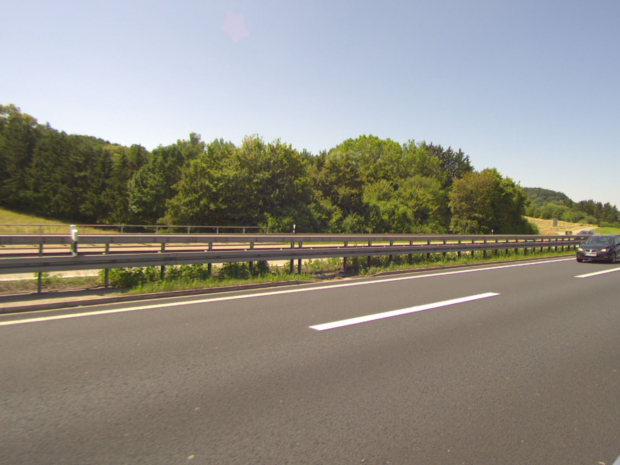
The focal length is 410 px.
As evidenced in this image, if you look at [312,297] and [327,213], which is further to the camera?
[327,213]

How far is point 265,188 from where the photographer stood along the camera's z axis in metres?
35.3

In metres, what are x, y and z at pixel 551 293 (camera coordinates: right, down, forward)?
(5.92, 1.44, 9.82)

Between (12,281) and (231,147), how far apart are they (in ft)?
89.9

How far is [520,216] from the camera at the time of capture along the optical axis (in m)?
63.0

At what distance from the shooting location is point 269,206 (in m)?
36.6

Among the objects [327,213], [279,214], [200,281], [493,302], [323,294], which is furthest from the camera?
[327,213]

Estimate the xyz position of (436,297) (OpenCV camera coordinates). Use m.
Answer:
(2.94, 1.45, 9.36)

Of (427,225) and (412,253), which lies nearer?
(412,253)

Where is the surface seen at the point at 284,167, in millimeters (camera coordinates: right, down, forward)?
(-2295, -5703, 37037)

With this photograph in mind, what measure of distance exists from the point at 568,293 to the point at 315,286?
6325 mm

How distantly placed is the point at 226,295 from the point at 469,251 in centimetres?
1629

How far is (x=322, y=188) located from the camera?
40252 mm

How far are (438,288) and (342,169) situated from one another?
31623 millimetres

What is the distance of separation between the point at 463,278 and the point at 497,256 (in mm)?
9431

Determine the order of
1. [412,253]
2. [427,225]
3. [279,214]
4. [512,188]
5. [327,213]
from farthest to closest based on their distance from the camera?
[512,188] → [427,225] → [327,213] → [279,214] → [412,253]

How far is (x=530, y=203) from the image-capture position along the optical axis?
6404cm

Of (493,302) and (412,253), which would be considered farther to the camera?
(412,253)

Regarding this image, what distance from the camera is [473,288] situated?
34.9 ft

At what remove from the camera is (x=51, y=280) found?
32.9 ft

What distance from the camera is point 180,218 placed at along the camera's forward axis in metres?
35.0

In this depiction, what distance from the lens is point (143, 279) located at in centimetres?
1052

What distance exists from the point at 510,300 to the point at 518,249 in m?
17.3
